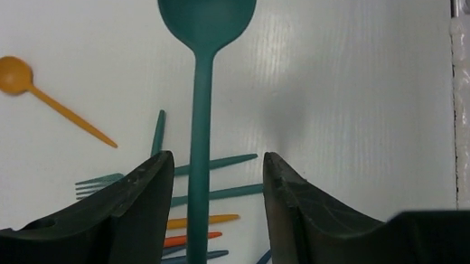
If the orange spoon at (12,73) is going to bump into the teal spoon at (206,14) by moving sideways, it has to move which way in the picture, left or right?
Right

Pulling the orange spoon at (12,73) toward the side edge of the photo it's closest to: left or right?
Left

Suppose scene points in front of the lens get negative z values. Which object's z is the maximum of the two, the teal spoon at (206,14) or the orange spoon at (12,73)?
The teal spoon

